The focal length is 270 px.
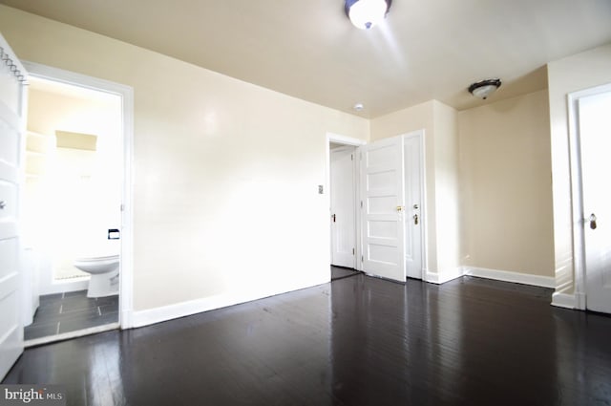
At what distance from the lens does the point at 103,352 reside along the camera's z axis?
2.03m

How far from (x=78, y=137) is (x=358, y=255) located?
4519mm

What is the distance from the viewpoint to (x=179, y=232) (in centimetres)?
274

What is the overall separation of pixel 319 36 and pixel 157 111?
5.51 feet

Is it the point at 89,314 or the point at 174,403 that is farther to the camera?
the point at 89,314

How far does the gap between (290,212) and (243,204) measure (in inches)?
27.1

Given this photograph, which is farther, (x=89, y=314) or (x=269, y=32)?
(x=89, y=314)

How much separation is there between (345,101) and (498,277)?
3407 millimetres

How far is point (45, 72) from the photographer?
2.16m

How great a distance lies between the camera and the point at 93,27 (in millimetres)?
2281

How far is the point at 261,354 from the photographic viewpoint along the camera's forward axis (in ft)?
6.46

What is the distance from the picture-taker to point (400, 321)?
8.33ft

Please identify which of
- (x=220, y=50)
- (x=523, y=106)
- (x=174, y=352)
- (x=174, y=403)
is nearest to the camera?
(x=174, y=403)

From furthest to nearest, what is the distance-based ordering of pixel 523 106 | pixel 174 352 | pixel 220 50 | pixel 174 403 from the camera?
pixel 523 106 → pixel 220 50 → pixel 174 352 → pixel 174 403

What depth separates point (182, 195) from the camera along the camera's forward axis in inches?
109

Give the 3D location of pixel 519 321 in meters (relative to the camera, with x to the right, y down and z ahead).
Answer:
(1.96, 1.08, 2.50)

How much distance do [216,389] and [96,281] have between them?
2825mm

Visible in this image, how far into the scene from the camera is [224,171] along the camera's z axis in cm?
307

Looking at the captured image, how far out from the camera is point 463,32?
7.85 ft

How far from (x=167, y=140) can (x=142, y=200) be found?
24.6 inches

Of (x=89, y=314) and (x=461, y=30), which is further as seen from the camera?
(x=89, y=314)

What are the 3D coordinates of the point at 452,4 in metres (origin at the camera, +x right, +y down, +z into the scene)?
(1.11, -1.49, 2.05)

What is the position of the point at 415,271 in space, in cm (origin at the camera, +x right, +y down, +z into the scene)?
(165, 103, 410)
